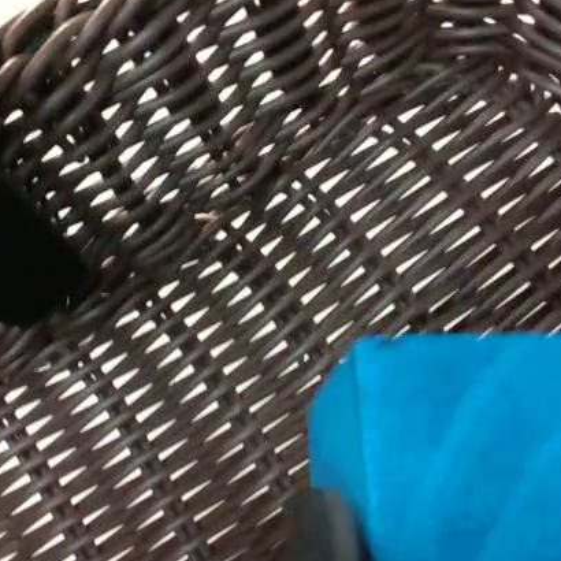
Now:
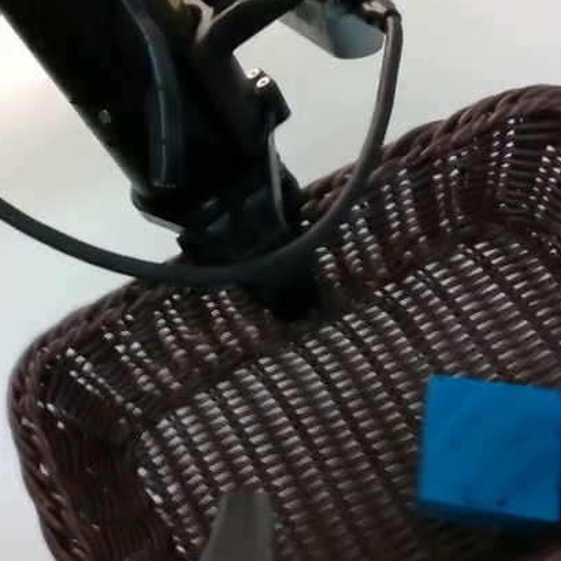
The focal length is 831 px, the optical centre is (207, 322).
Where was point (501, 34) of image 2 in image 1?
out of view
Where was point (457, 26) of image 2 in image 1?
out of view
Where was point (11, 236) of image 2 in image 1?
out of view
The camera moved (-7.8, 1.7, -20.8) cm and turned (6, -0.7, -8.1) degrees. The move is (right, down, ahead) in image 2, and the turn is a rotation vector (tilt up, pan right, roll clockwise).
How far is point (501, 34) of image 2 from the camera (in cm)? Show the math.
Match in image 1: out of view, so can't triangulate
Depth by eye ≈ 65.7 cm
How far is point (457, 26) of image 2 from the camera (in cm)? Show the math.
Match in image 1: out of view, so can't triangulate
Depth by eye ≈ 66.5 cm
